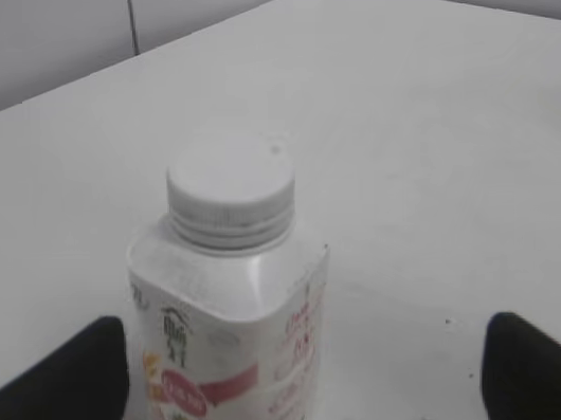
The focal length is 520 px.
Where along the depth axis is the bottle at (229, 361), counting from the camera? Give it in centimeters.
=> It's 16.5 centimeters away.
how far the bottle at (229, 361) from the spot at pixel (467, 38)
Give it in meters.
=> Best guess: 0.562 meters.
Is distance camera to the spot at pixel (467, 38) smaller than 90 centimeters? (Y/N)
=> Y
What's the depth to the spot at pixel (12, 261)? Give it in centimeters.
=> Roughly 28.7 centimeters from the viewpoint.
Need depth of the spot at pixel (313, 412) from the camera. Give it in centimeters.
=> 21.9 centimeters or so.
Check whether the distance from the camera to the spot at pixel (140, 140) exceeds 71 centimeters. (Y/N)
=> N
